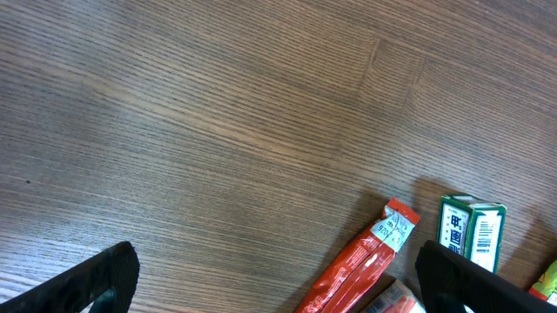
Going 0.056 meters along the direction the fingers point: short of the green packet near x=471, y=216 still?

Yep.

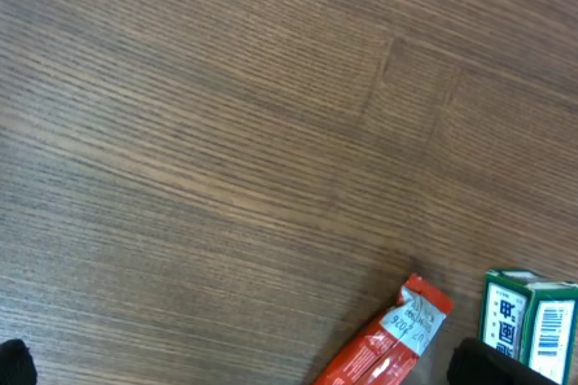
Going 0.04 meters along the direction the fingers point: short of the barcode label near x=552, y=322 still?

Yep.

